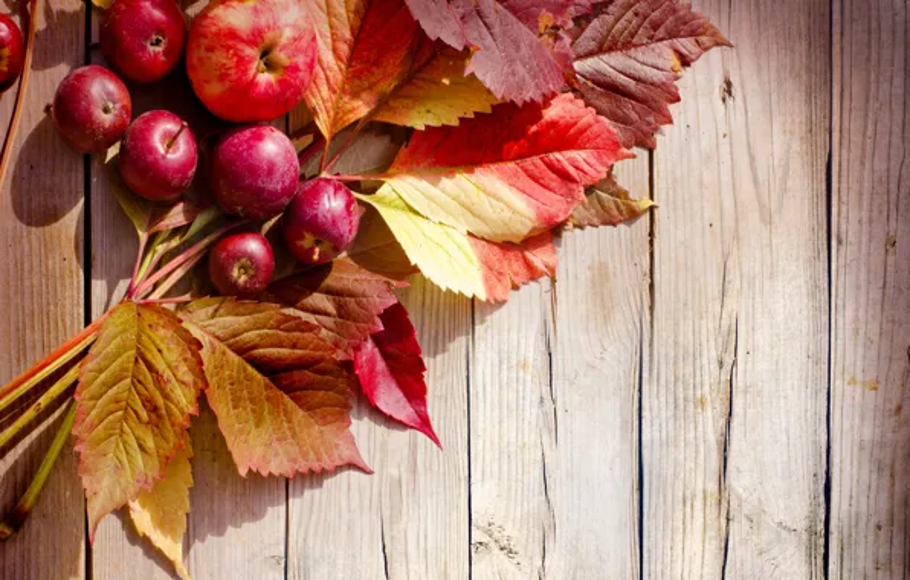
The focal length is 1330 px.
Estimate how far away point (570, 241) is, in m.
0.581
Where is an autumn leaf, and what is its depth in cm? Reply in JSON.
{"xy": [506, 168], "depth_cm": 55.3}
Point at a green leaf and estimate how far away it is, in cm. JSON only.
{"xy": [135, 403], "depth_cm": 51.1}
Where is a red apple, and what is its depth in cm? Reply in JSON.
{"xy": [254, 171], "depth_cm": 51.3}
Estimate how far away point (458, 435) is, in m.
0.572
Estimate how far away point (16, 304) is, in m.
0.535
